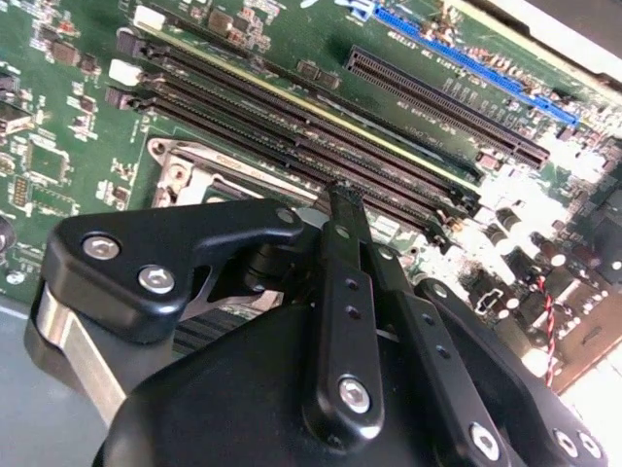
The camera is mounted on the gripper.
the point at (563,116) z-depth: 14.4 cm.
farther target (the point at (259,60), the point at (219,392)): The point at (259,60).
distance the point at (516,310) to the point at (259,60): 17.1 cm.
closer to viewer the point at (385,333) vs the point at (513,95): The point at (385,333).
deeper object, the point at (92,239) vs the point at (516,310): The point at (516,310).
d(the point at (563,116), the point at (513,95)): 2.0 cm.
